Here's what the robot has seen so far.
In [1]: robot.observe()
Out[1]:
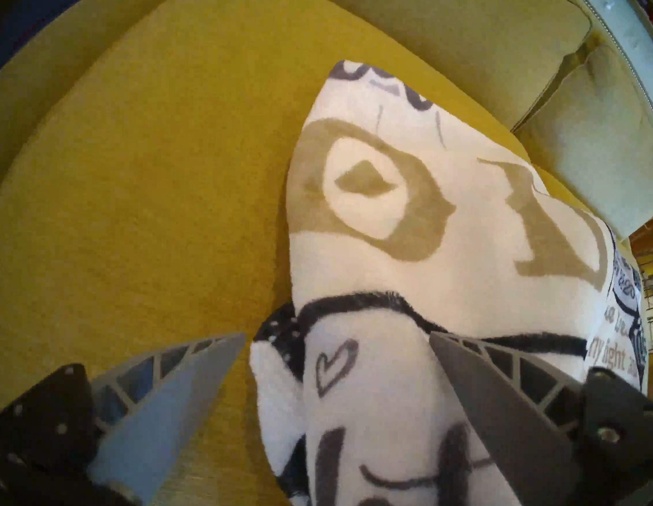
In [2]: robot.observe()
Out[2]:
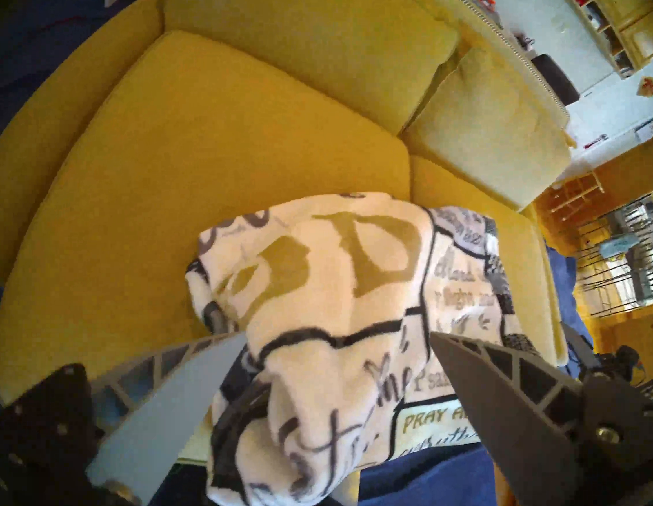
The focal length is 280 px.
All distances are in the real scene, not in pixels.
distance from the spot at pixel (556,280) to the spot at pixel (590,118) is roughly 1.702 metres
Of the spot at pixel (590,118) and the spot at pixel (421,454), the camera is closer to the spot at pixel (421,454).
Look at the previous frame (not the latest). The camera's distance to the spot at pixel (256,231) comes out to 0.192 metres.
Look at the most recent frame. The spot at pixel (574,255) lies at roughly 2.975 metres from the camera.
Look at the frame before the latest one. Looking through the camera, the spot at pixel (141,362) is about 0.078 metres away.
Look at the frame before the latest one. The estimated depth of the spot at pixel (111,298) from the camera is 0.147 metres.
